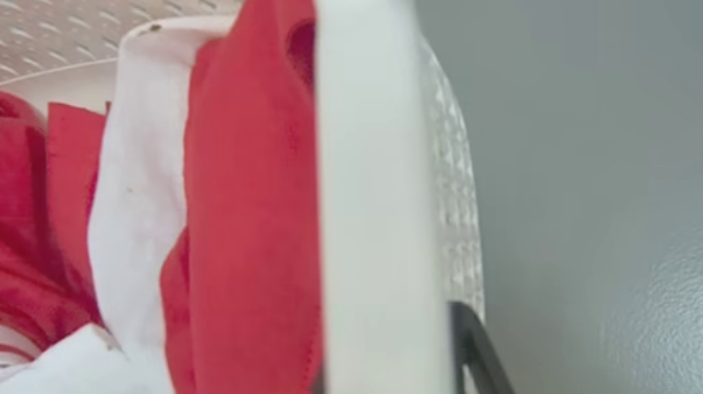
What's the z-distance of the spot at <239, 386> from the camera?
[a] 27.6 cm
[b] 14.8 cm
b
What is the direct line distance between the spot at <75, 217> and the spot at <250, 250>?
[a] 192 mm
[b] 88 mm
b
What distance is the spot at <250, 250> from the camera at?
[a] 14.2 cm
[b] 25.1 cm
a
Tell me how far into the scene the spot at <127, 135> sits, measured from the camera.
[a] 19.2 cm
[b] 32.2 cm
a
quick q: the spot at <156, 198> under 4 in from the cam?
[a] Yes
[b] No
b
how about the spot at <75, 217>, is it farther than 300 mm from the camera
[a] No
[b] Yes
a
